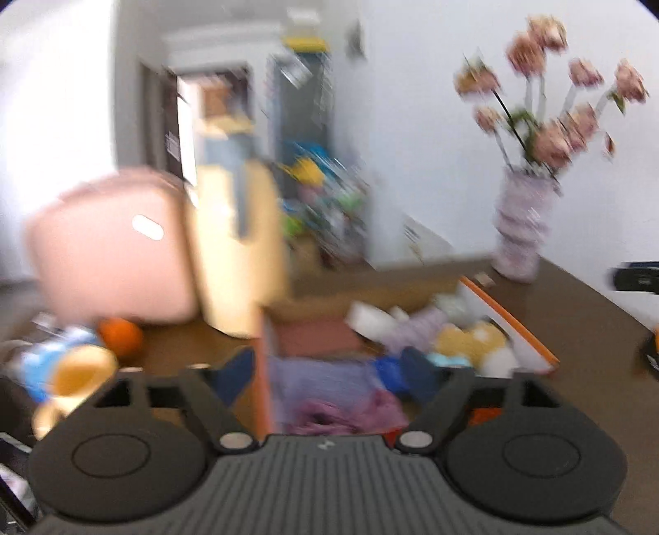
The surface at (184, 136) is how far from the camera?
389.7 centimeters

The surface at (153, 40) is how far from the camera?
245.1 centimeters

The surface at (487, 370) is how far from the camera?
32.9 centimeters

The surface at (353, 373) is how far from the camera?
35.1 centimeters

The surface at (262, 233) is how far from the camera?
40.8 centimeters

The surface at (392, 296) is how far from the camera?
45.2 centimeters

